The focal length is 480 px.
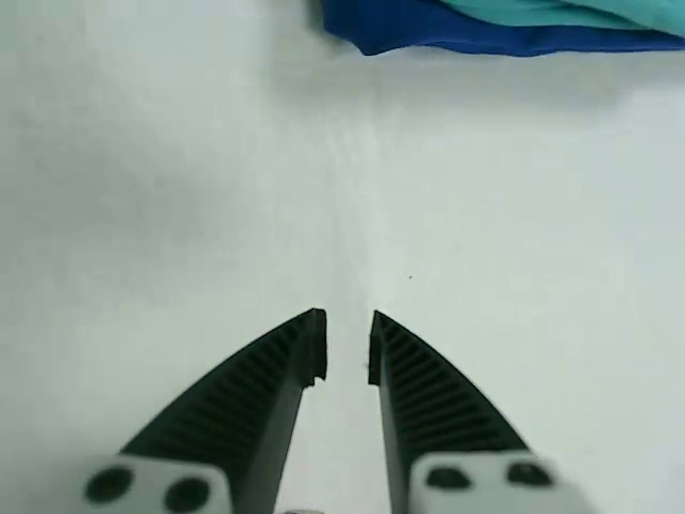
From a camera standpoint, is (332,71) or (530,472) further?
(332,71)

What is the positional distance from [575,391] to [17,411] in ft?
0.844

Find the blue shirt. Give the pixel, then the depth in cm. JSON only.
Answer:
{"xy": [482, 32], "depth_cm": 17.3}

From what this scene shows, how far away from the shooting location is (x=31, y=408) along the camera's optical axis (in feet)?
0.723

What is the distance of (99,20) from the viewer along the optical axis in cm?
19.5

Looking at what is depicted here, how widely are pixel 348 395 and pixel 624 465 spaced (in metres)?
0.138

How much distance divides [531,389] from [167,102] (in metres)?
0.205

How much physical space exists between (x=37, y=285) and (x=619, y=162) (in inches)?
10.16

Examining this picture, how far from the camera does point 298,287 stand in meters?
0.215

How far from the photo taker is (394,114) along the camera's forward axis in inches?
8.03

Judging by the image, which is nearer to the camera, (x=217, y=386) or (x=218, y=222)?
(x=217, y=386)

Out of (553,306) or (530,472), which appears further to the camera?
(553,306)

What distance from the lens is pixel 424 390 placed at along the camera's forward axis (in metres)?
0.101

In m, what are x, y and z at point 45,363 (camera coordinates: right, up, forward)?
(-0.138, -0.048, 0.217)

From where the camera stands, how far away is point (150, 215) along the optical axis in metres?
0.208

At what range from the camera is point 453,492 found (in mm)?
73

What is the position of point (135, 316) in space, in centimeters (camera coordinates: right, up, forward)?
(-9.7, -2.6, 21.5)

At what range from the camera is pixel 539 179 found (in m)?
0.210
